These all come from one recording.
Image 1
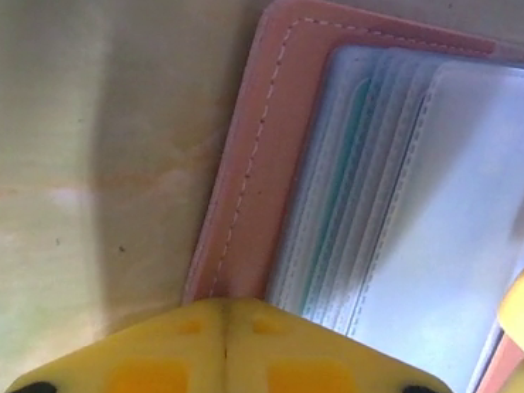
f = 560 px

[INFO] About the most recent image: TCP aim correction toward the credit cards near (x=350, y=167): right 2cm, then up 2cm
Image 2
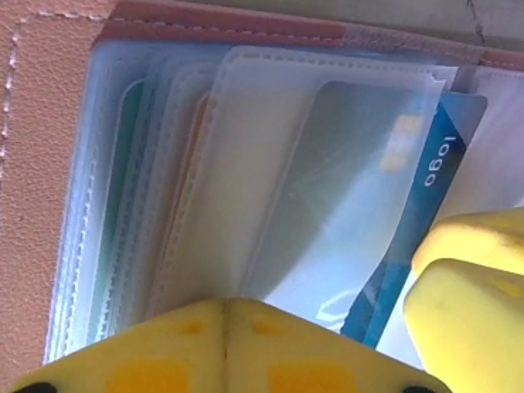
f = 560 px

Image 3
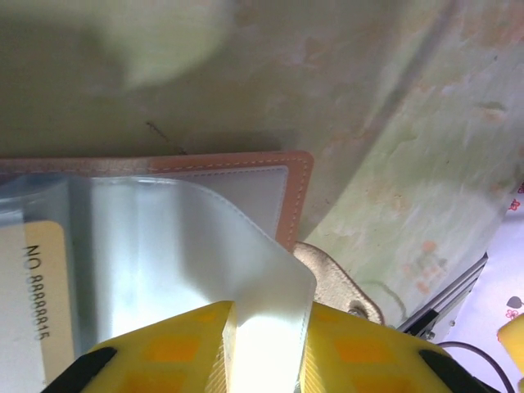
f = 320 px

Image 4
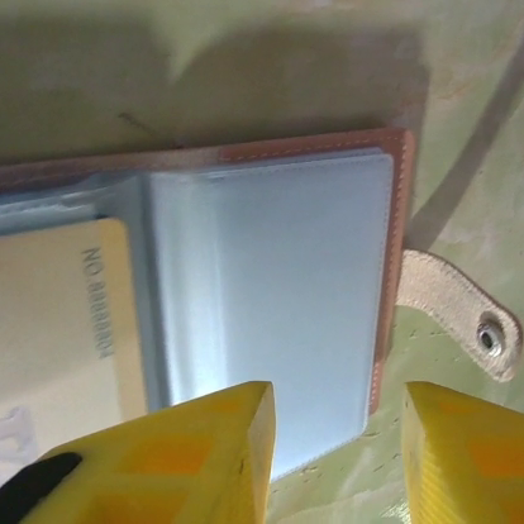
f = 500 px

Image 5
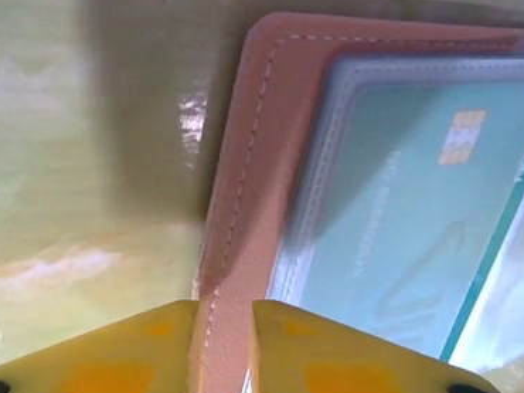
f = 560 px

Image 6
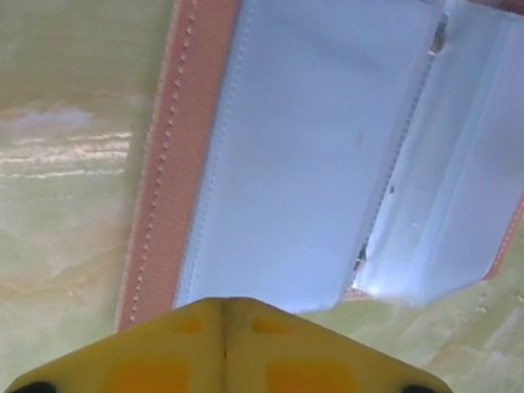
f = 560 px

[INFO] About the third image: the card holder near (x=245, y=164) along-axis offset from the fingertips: 2cm
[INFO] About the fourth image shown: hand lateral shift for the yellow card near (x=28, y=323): left 6cm
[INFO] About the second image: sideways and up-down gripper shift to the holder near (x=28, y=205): left 3cm, then up 3cm
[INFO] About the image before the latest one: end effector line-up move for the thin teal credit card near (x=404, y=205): right 3cm, then up 1cm
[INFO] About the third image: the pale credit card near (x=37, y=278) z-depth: 6cm
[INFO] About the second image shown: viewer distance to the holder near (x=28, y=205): 7cm
